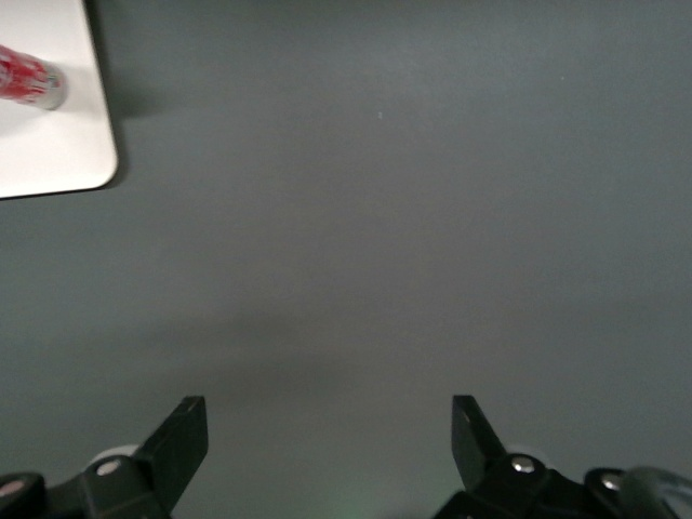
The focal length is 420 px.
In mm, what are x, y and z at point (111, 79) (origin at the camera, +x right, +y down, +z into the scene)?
(-274, -208, 473)

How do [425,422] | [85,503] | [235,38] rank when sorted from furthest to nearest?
1. [425,422]
2. [235,38]
3. [85,503]

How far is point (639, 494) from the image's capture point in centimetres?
8.3

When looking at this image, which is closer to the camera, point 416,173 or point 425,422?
point 416,173

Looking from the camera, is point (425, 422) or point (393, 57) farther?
point (425, 422)

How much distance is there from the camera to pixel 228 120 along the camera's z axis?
19.24 inches

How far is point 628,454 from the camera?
0.61 metres

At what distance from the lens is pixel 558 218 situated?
534 mm

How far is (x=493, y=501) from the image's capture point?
81mm

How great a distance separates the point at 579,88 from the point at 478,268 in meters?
0.25

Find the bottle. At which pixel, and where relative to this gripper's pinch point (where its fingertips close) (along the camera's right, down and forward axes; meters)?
(25, 76), offset (-0.316, -0.237, 0.258)

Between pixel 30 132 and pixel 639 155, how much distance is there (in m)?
0.74

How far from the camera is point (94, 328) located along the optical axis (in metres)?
0.53

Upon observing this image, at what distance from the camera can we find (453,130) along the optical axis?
50.4cm

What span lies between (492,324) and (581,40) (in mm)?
365

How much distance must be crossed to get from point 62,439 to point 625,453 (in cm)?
80.0

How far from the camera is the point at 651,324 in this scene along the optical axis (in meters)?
0.57

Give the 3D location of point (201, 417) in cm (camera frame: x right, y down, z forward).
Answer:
(-5.0, 5.3, 13.8)
